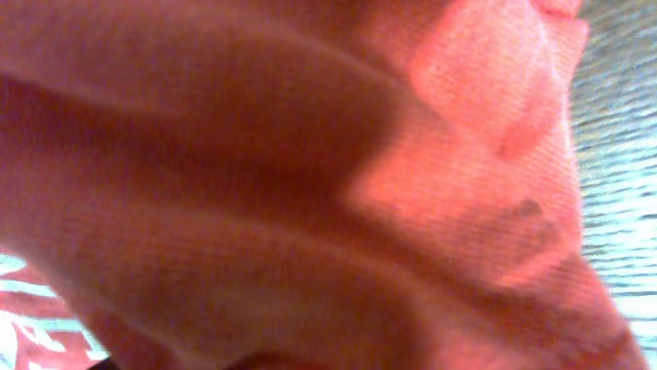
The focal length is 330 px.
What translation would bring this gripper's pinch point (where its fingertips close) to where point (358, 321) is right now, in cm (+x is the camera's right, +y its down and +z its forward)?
(0.7, -0.9, -3.1)

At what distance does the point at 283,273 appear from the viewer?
64mm

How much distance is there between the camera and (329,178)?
6.8 centimetres

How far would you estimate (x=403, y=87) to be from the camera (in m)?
0.066

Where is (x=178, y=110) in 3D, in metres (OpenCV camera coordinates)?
(-0.030, -0.015, 0.068)

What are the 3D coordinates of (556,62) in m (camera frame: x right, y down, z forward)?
(0.046, -0.024, 0.065)

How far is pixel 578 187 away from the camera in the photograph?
0.075 m

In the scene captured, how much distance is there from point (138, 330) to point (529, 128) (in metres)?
0.086

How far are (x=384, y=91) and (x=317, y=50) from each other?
0.015 metres

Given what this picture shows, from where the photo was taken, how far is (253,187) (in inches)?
2.70

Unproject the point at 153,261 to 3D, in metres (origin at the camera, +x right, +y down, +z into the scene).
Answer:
(-0.032, 0.014, 0.061)

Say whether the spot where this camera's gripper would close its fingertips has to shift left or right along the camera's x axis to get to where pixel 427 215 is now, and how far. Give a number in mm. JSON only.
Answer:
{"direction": "right", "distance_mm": 21}

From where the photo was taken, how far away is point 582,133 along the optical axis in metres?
0.073

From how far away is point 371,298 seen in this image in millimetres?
65

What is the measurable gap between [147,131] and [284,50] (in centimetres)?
3.3

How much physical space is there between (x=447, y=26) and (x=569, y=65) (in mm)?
27

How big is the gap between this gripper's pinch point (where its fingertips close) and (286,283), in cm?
3.5

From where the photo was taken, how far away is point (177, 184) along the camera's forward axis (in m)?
0.068

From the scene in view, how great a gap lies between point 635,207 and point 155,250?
10.2 centimetres

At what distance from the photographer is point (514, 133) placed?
68mm

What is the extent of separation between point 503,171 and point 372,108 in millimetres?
30
